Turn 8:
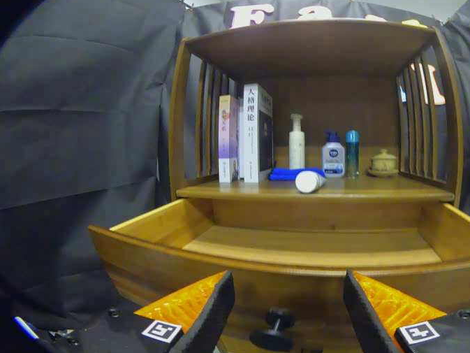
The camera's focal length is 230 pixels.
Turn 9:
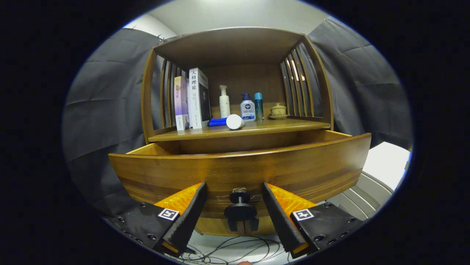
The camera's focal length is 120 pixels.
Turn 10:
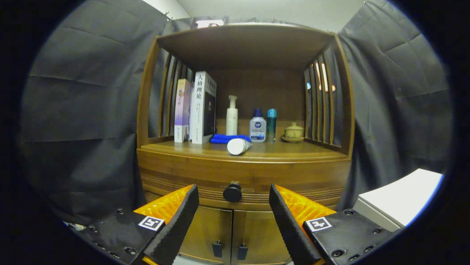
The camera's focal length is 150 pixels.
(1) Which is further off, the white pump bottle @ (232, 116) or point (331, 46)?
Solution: the white pump bottle @ (232, 116)
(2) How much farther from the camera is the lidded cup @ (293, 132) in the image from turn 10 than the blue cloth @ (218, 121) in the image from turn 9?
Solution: 75 millimetres
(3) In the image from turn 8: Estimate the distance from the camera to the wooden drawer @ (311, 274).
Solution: about 134 millimetres
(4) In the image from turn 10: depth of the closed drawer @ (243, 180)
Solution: about 302 millimetres
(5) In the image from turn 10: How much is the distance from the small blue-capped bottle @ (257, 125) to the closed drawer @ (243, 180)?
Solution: about 292 millimetres
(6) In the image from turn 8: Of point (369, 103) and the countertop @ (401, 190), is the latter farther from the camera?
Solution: nope
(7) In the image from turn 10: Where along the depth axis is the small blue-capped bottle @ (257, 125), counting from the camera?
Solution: about 549 millimetres
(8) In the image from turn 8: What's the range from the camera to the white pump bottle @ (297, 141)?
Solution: about 613 millimetres
